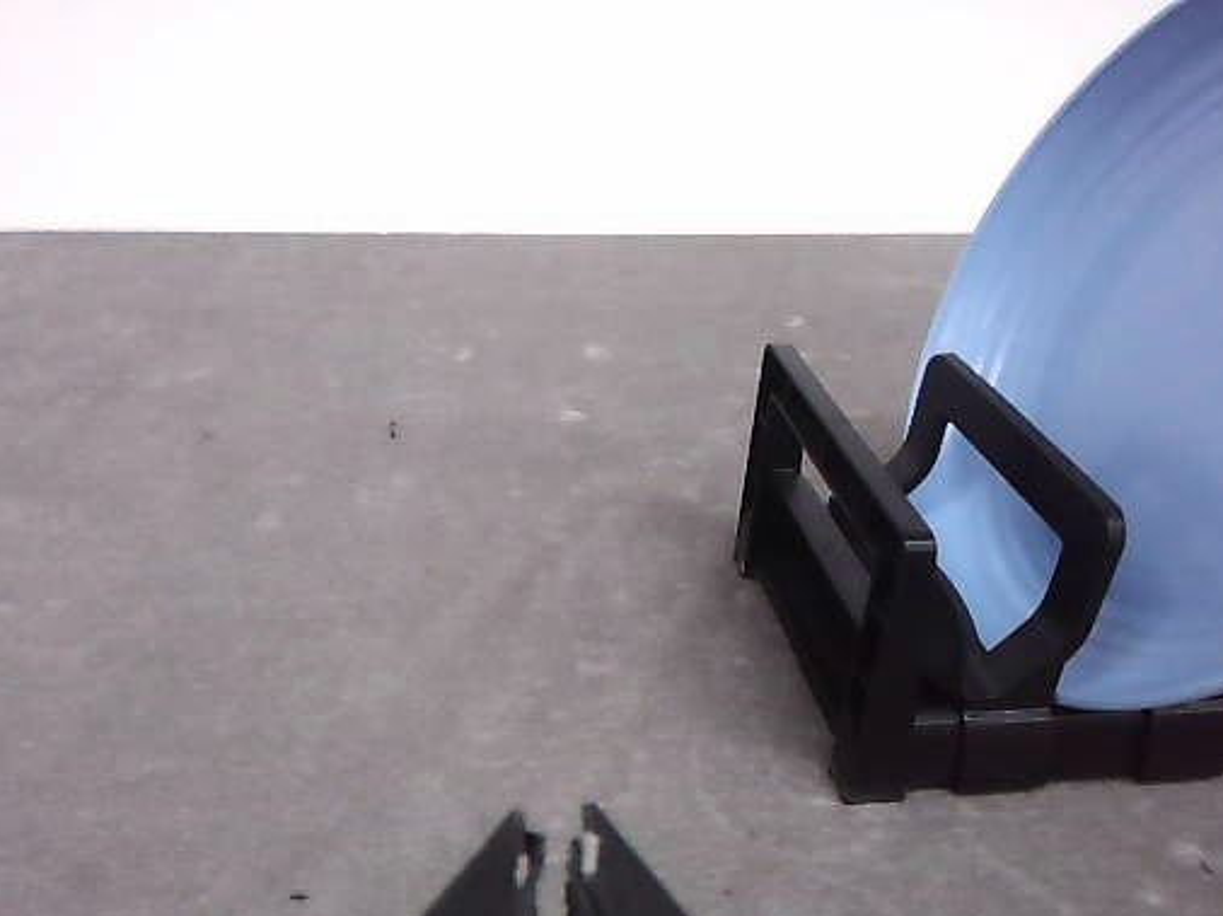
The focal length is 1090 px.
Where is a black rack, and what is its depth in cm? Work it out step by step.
Position in the image: (934, 711)
Endpoints: (1000, 394), (1026, 787)
Apparent span = √((1026 − 1000)² + (787 − 394)²) = 394 px
Actual span ≈ 10.7 cm
Depth = focal length × actual span / apparent span = 1090 × 10.7 / 394 = 29.6 cm
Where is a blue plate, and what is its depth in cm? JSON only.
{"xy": [1120, 296], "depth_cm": 33.6}
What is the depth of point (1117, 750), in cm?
28.8
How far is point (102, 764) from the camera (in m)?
0.29
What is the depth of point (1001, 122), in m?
0.68
